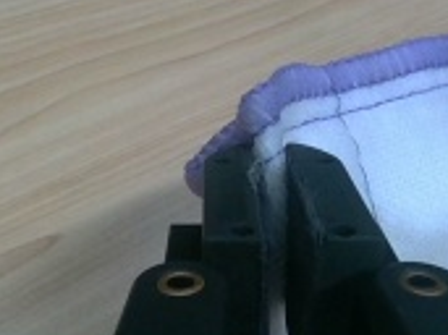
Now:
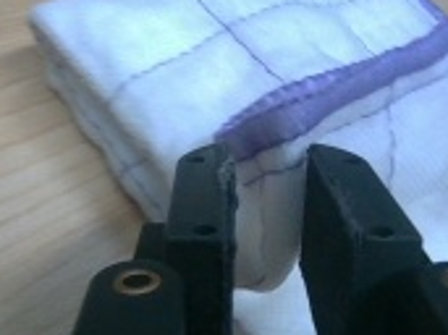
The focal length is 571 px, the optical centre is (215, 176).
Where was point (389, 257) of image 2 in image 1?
on the gripper
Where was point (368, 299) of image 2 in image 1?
on the gripper
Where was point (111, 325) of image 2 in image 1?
on the gripper
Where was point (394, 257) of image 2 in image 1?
on the gripper
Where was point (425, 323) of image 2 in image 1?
on the gripper
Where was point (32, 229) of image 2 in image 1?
out of view
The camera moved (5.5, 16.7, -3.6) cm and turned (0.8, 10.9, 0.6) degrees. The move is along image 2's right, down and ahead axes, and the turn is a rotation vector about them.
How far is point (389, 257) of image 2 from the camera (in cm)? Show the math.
Match in image 1: it moves with the camera, so can't triangulate
Depth by eye ≈ 7.2 cm
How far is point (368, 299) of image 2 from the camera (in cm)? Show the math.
Match in image 1: it moves with the camera, so can't triangulate
Depth by eye ≈ 7.3 cm
